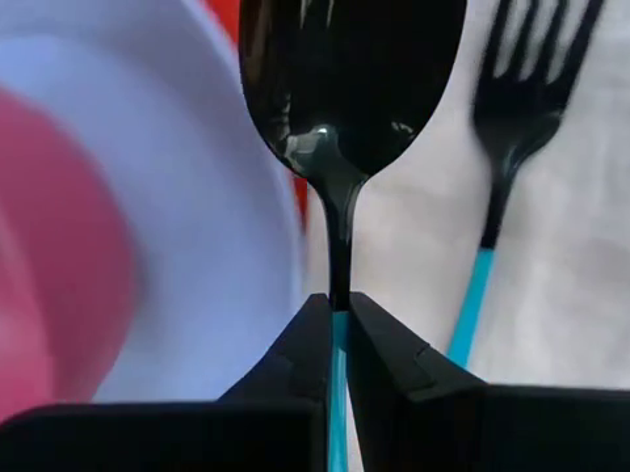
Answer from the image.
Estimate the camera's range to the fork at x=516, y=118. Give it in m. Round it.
0.13 meters.

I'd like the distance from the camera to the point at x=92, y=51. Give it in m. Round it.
0.18 meters.

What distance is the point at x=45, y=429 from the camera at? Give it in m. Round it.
0.03 meters.

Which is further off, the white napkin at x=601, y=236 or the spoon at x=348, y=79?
The white napkin.

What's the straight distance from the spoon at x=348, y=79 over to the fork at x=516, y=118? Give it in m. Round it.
0.07 meters.

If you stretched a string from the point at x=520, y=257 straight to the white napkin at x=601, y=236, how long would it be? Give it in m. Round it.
0.02 meters.

